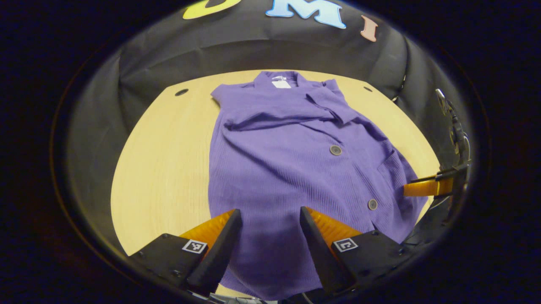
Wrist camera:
> Camera distance of the surface at (369,99)? Tell me briefly.
About 43.6 cm from the camera.
> does the wooden table at (161,160) exceed 11 cm in distance from the camera
yes
> Of the surface at (221,104) and the surface at (244,180), which one is farther from the camera? Answer in a sentence.
I'd go with the surface at (221,104).
> quick q: the surface at (288,236) under 9.2 cm from the cam?
no
